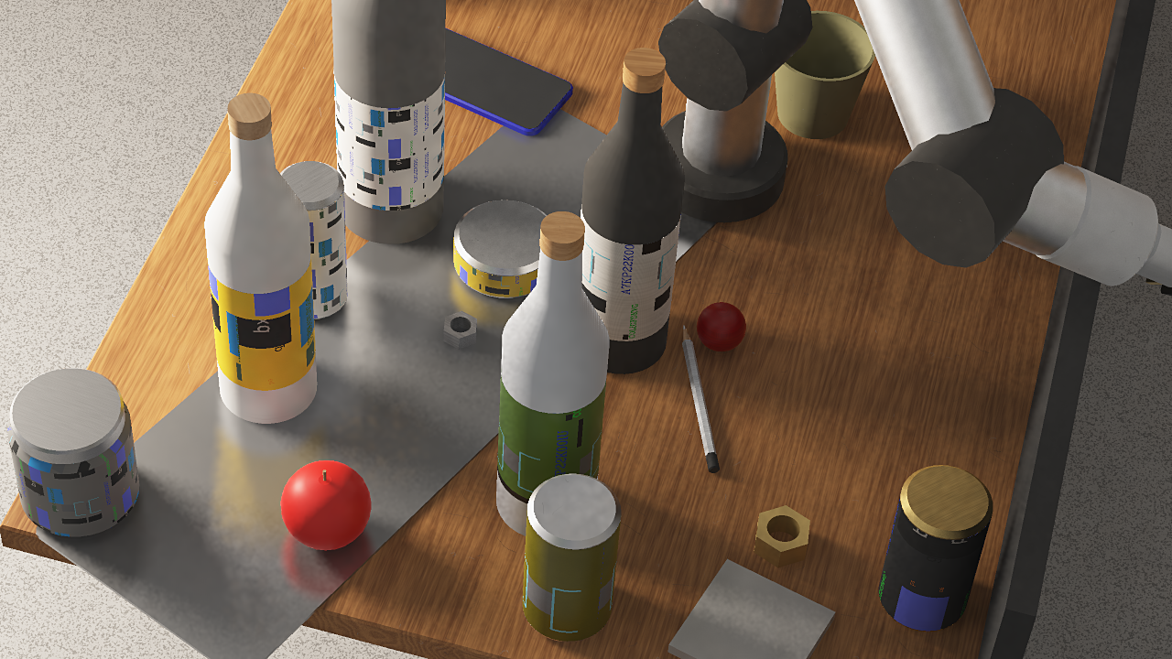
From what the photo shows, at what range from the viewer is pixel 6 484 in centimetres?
267.9

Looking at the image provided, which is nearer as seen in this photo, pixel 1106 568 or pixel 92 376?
pixel 92 376

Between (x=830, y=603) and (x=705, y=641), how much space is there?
105 millimetres

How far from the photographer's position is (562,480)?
1.772m

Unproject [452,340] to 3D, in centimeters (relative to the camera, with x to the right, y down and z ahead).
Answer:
(-10.6, 0.8, 200.1)

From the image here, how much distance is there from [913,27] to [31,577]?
128.5 centimetres

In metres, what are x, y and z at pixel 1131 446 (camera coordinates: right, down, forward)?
(0.607, 0.130, 2.793)

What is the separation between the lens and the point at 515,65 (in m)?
2.217

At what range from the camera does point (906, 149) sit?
2.186 metres

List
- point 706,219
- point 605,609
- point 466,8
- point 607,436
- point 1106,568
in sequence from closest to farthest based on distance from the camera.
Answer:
point 605,609 < point 607,436 < point 706,219 < point 466,8 < point 1106,568

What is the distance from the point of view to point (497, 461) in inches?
73.68

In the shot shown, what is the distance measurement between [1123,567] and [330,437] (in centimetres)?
108.4

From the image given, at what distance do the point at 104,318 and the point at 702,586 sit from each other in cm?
117.9

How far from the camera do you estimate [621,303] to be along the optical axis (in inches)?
76.12

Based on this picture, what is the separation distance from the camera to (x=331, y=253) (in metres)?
1.964

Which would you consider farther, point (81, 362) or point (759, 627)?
point (81, 362)

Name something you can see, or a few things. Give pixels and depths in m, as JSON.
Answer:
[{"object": "phone", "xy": [501, 86], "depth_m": 2.198}, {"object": "can", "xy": [570, 556], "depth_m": 1.745}]

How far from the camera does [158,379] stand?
1973mm
